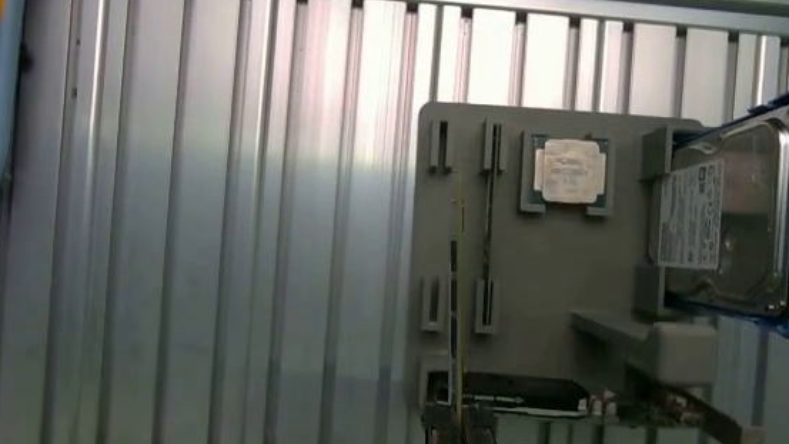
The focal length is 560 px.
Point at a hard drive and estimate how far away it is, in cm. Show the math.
Location: (736, 192)
Opposite edges: (735, 312), (746, 119)
Size in the image = √((746 − 735)² + (312 − 119)²) = 193 px
Real size ≈ 10.2 cm
Distance = focal length × real size / size in the image = 560 × 10.2 / 193 = 29.6 cm
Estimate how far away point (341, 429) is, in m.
0.402
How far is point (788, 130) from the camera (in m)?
0.263
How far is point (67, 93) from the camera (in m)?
0.400
